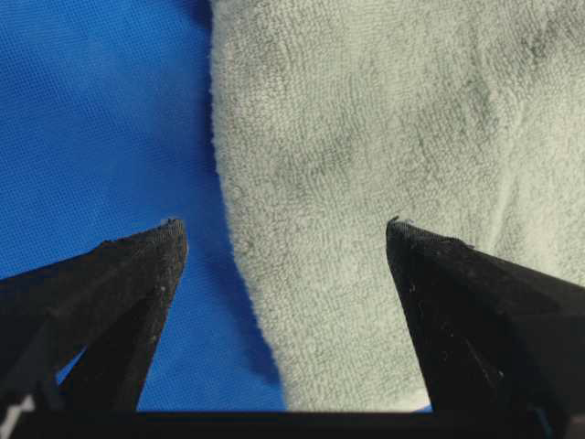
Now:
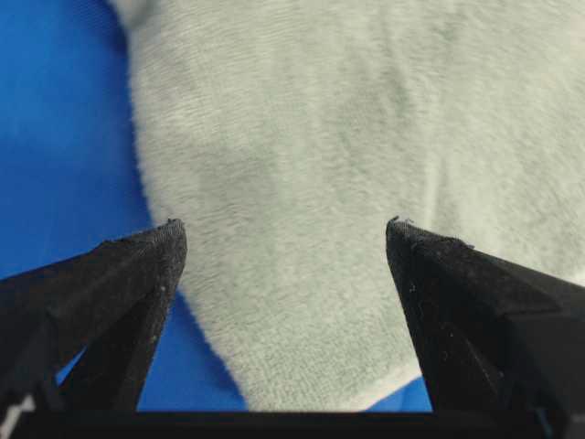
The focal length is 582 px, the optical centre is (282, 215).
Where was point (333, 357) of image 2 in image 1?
[379, 361]
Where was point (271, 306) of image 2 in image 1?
[328, 303]
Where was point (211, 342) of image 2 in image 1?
[264, 329]
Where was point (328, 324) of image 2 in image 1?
[379, 327]
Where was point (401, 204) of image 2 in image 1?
[471, 218]
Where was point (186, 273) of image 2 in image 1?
[251, 258]
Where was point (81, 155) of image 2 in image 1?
[148, 122]
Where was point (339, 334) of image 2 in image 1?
[388, 339]
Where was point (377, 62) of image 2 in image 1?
[463, 69]
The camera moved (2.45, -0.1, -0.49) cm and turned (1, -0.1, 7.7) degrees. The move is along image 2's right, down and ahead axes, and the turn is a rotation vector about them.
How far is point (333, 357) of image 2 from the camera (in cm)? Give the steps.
Match in image 1: (379, 361)
Lens distortion: small
Without the rotation = (379, 361) rotated by (-1, 0.1, -7.7) degrees = (400, 357)
Disparity in x = 400 - 333 = 67 px
Pixels from centre = 400 - 282 = 118 px
Depth = (focal length · move right - pixels from centre · move ahead) / disparity = (582 · 2.45 - 118 · (-0.49)) / 67 = (1425.9 - (-57.82)) / 67 = 1483.72 / 67 = 22.1 cm
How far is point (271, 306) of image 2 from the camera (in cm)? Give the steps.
Match in image 1: (328, 303)
Lens distortion: small
Without the rotation = (328, 303) rotated by (-1, 0.1, -7.7) degrees = (341, 306)
Disparity in x = 341 - 271 = 70 px
Pixels from centre = 341 - 282 = 59 px
Depth = (focal length · move right - pixels from centre · move ahead) / disparity = (582 · 2.45 - 59 · (-0.49)) / 70 = (1425.9 - (-28.91)) / 70 = 1454.81 / 70 = 20.8 cm
